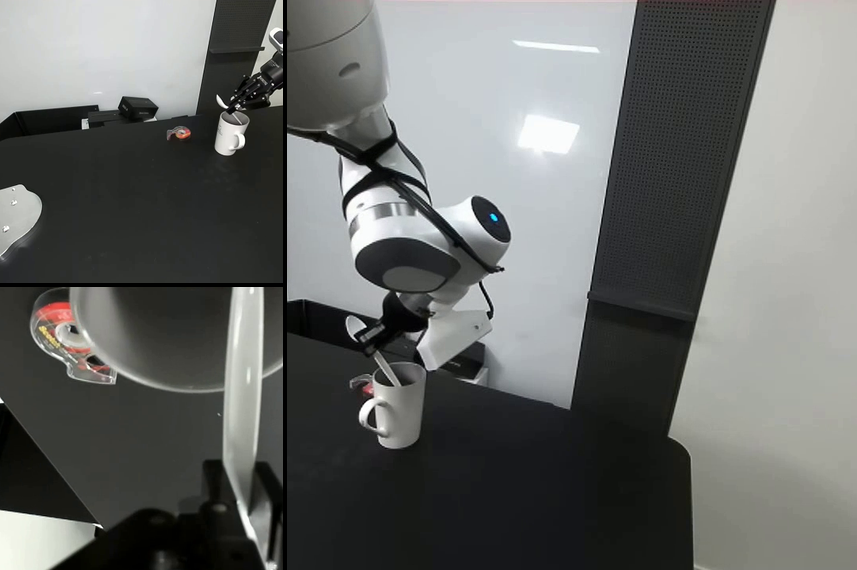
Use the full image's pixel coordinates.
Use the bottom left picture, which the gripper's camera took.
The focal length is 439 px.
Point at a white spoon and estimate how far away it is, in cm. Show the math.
Location: (244, 373)
Edge pixels: (224, 400), (261, 402)
Size in the image = √((261 - 224)² + (402 - 400)²) = 37 px
Real size ≈ 1.3 cm
Depth = focal length × real size / size in the image = 439 × 1.3 / 37 = 15.4 cm
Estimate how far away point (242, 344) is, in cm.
14.8
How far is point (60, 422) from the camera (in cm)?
46.9
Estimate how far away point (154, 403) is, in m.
0.422
